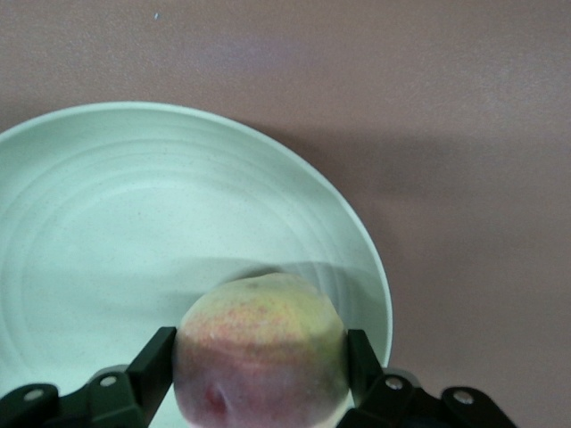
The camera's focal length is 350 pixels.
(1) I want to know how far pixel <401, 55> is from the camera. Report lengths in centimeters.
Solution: 15.9 cm
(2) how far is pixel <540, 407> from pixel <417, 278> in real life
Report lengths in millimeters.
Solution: 129 mm
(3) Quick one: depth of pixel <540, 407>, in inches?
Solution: 8.6 in
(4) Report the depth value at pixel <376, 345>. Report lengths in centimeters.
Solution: 17.3 cm
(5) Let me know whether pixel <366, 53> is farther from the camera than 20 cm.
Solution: no
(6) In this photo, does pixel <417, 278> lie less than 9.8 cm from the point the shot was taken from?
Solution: no
